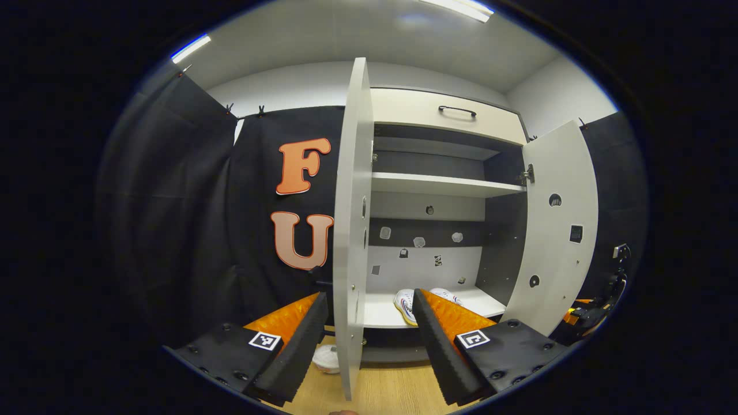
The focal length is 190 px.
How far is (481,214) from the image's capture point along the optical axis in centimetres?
67.5

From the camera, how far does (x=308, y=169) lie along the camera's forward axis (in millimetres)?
836

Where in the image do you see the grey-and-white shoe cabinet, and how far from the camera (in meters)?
[444,115], 0.427 meters

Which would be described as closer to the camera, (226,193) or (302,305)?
(302,305)

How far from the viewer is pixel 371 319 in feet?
1.482

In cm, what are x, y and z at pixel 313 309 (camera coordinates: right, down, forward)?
(-4.0, 8.2, 11.0)

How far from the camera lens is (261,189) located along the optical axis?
32.23 inches

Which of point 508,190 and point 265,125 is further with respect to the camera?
point 265,125

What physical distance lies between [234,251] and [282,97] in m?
1.169

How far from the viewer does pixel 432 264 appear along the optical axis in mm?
669

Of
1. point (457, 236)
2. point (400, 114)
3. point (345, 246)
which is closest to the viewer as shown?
point (345, 246)

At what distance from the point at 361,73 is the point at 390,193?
1.709 feet

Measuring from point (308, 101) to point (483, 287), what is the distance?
1509 mm

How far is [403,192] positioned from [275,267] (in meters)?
0.729

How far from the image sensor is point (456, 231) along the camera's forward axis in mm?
672

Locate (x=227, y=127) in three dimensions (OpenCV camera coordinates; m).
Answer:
(-0.833, -0.548, 0.739)

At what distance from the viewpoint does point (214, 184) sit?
68.5cm

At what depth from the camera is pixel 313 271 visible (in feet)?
2.627
